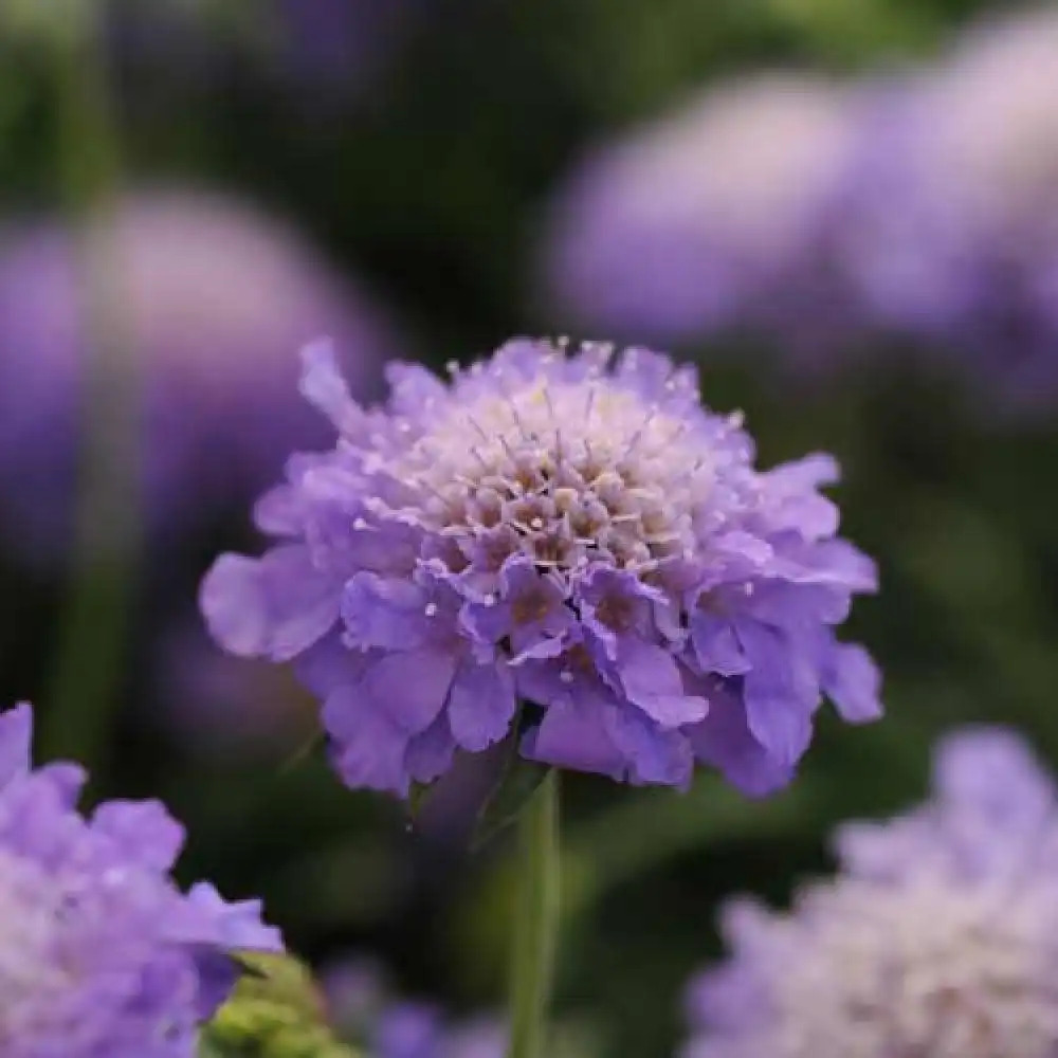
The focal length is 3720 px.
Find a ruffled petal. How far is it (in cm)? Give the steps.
Position in the image: (269, 603)
Edges: (201, 605), (338, 600)
Span in pixels = √((338 - 201)² + (605 - 600)²) = 137 px
Actual span ≈ 1.0 cm
Distance = focal length · actual span / span in pixels = 3720 · 1.0 / 137 = 27.2 cm
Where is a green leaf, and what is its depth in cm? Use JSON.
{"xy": [508, 798], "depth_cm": 27.0}
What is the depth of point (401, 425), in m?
0.29
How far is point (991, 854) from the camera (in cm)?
32.3
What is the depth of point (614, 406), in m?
0.29
